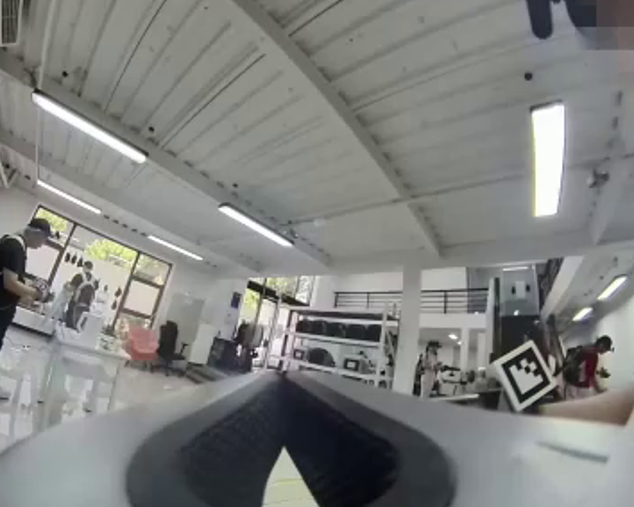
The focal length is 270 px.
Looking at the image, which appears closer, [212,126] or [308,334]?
[212,126]

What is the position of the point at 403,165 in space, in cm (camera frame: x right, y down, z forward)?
(84.0, -82.4, 247.4)

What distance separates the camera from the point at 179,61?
1.601 m

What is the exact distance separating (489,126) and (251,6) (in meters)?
1.901

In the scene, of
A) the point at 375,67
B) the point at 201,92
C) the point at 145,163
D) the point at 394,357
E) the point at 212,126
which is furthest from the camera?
the point at 394,357

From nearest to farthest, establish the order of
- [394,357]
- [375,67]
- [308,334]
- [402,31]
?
1. [402,31]
2. [375,67]
3. [394,357]
4. [308,334]

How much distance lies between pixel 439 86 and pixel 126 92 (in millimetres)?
2635

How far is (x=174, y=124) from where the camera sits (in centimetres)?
224.9

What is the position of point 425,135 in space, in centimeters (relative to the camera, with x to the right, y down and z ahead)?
(92.0, -96.3, 208.5)

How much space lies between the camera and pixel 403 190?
268.5cm

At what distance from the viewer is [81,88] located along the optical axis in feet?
5.697

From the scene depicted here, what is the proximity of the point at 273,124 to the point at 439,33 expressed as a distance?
4.808 ft

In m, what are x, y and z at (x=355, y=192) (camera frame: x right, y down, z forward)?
(0.443, -0.684, 3.003)

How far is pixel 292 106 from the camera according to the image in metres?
1.988

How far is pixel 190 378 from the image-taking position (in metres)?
5.027

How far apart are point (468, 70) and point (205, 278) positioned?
19.360 ft

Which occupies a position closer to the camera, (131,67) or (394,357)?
(131,67)

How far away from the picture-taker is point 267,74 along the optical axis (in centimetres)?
171.1

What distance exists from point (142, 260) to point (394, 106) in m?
5.624

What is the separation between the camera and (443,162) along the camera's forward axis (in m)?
2.334

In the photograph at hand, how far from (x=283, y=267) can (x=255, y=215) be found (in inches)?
70.37

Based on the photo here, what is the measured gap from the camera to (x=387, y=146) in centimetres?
226.3

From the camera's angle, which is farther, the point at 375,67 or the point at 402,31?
the point at 375,67
